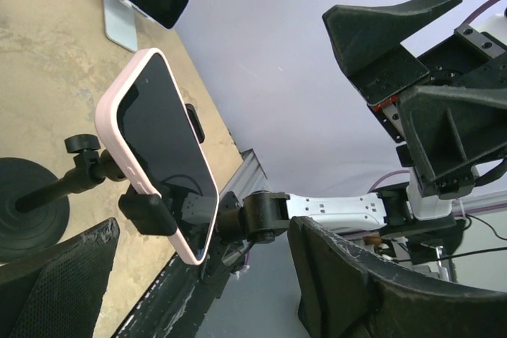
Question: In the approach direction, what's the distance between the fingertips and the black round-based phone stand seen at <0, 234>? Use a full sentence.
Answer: For the fingertips to be even with the black round-based phone stand seen at <0, 234>, the arm must advance 7 cm.

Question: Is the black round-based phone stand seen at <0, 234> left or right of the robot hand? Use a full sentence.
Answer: Relative to my fingers, the black round-based phone stand seen at <0, 234> is on my left.

